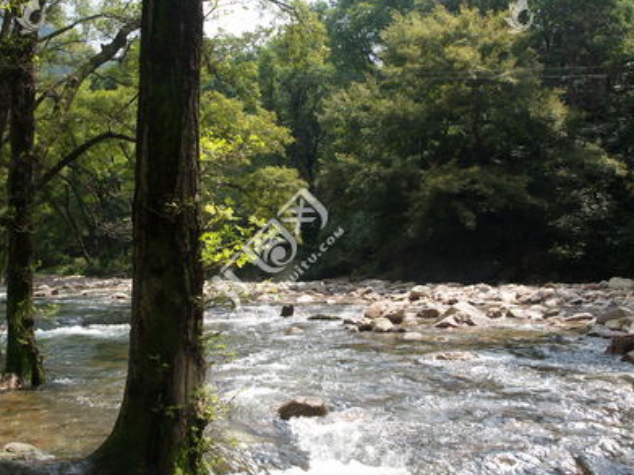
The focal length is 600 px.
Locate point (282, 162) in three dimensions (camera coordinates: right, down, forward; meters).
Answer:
(-2.29, -4.90, 39.37)

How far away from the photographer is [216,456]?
4110 millimetres

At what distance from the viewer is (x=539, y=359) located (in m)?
8.97

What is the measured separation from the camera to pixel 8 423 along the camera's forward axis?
5.36m

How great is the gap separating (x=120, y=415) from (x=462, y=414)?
360 cm

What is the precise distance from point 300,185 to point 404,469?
53.6 feet

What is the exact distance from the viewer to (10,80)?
670cm

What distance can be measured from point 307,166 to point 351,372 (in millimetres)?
31780

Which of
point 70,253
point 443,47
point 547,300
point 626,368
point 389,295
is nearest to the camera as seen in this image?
point 626,368

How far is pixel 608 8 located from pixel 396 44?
999 cm

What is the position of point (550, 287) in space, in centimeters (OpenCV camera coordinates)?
(731, 160, 1927)

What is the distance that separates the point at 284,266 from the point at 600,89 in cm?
1773

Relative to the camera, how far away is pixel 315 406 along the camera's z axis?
19.4ft

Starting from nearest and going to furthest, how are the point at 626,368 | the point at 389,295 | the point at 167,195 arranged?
the point at 167,195 → the point at 626,368 → the point at 389,295

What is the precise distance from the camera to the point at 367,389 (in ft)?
23.2

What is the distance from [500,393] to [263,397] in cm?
268

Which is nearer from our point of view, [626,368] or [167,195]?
[167,195]

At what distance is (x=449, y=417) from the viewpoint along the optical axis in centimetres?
590

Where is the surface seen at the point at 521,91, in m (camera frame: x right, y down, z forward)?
(7.81, -5.59, 23.68)

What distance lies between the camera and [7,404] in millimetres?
6030

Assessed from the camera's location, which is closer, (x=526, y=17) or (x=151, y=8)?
(x=151, y=8)

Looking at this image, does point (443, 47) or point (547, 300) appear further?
point (443, 47)

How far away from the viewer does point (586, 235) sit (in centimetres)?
2243
